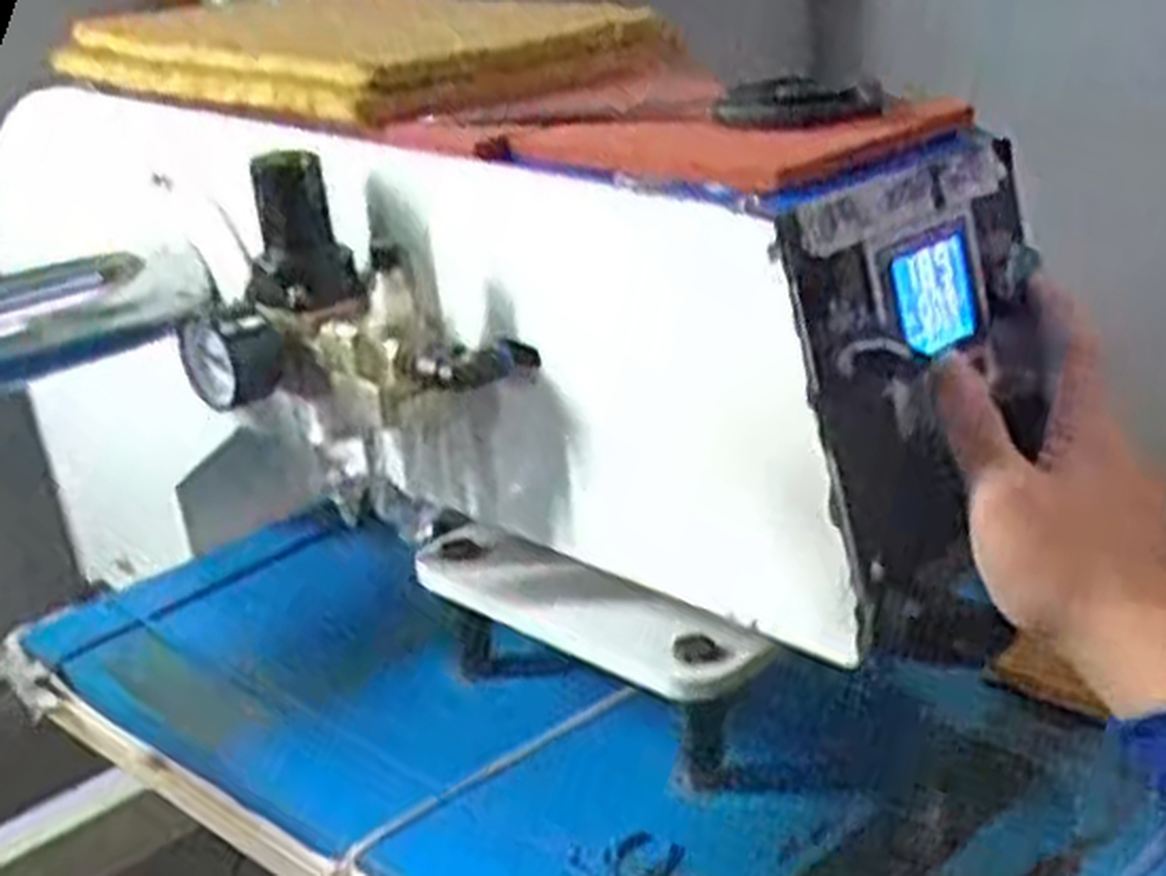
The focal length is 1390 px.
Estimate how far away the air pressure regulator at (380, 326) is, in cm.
57.3
